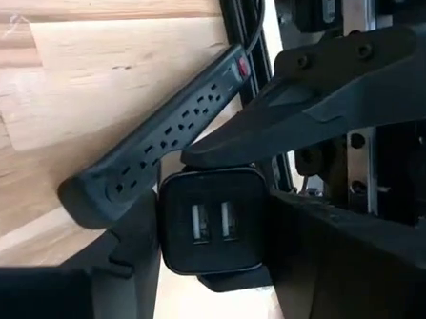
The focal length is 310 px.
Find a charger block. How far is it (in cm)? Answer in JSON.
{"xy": [212, 222], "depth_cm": 9.0}
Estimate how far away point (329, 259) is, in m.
0.06
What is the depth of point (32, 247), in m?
0.21
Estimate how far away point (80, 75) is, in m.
0.25
